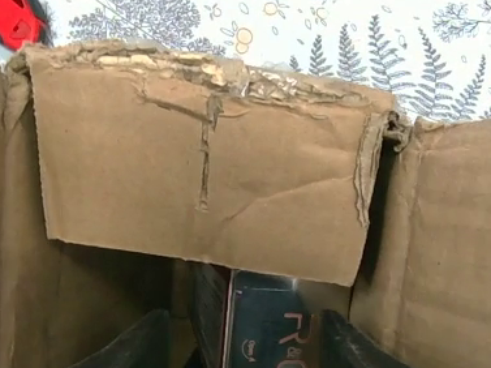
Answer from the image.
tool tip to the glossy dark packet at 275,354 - 1.3 cm
